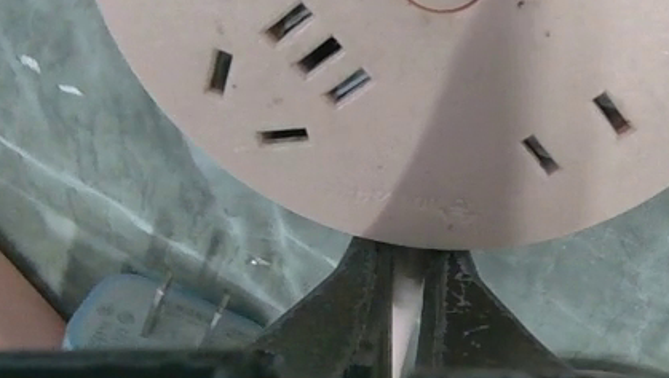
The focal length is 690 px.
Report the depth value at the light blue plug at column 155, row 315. about 16.6 centimetres
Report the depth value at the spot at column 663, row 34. about 8.7 centimetres
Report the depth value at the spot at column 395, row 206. about 11.2 centimetres
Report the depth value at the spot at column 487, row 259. about 15.3 centimetres
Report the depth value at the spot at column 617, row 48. about 9.0 centimetres
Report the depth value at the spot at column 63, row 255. about 17.5 centimetres
